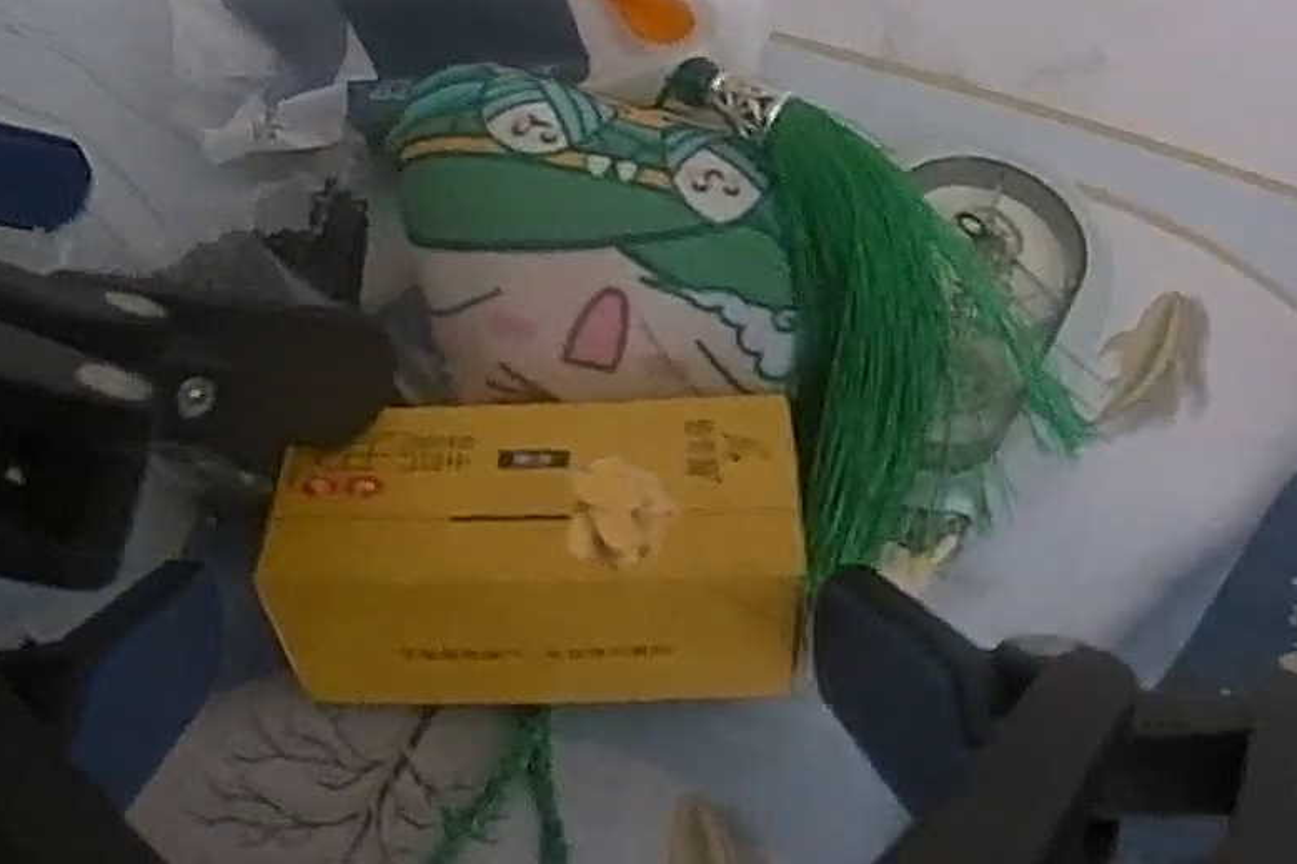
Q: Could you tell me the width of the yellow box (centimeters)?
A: Roughly 4 centimetres.
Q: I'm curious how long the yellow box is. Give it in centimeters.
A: Roughly 7 centimetres.
